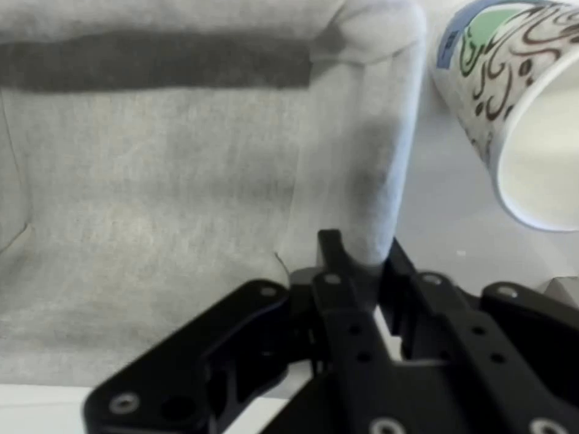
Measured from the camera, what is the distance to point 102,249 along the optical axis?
22.3 cm

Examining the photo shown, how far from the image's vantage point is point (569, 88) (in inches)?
9.11

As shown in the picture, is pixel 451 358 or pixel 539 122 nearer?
pixel 451 358

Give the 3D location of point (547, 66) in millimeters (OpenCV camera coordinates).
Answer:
(87, -51, 156)

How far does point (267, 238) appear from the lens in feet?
0.742

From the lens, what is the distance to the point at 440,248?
13.83 inches

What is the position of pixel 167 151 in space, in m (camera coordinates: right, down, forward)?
(-0.058, -0.031, 0.212)

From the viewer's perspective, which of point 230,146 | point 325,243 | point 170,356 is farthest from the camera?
point 230,146

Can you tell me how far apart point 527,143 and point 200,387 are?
0.219 m

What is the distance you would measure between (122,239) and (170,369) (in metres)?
0.149

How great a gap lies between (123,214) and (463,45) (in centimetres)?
18.4

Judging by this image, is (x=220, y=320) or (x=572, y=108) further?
(x=572, y=108)

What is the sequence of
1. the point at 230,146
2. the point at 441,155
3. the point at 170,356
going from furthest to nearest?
the point at 441,155 → the point at 230,146 → the point at 170,356

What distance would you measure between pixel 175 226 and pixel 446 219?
8.01 inches

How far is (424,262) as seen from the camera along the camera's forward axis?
35.9 centimetres

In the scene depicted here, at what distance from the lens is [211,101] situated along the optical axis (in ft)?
0.662

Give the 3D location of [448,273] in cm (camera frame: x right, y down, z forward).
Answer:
(12.8, 4.5, 36.9)

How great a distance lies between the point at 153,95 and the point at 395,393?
0.168 m

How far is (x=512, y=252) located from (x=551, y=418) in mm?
318

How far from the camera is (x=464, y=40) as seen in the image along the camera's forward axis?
217mm

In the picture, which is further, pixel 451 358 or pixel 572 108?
pixel 572 108

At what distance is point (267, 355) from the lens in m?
0.121

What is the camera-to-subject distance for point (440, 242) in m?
0.347
